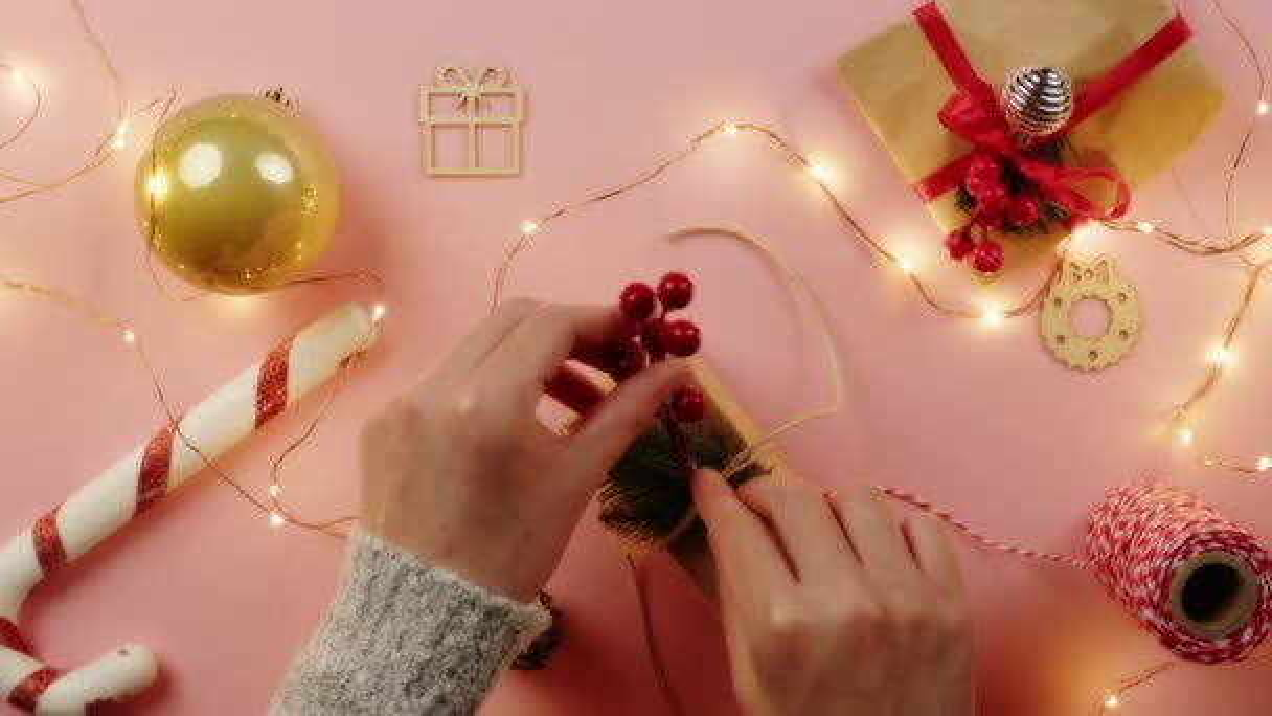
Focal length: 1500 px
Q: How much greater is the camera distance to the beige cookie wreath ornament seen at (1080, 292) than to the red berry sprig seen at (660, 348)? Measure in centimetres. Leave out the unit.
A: 9.8
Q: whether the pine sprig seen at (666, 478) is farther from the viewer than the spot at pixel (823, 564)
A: yep
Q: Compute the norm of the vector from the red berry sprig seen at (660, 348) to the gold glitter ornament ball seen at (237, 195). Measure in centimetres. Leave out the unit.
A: 16.9
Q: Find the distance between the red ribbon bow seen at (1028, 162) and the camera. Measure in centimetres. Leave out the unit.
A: 60.4
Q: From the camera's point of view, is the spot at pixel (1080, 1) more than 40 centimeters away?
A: yep
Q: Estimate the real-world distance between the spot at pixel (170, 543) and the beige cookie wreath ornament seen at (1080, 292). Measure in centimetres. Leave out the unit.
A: 39.5
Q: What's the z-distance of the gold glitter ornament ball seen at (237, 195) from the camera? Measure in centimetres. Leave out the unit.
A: 56.0
